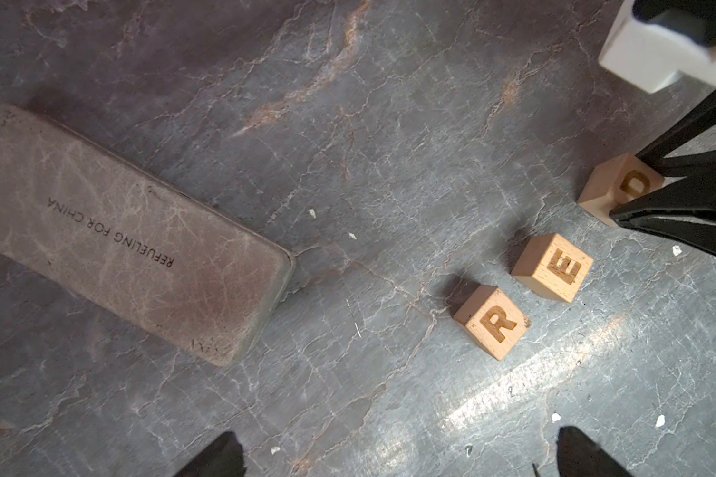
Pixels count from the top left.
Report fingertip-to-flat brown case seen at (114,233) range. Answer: 6.9 inches
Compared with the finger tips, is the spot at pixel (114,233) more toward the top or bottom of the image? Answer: top
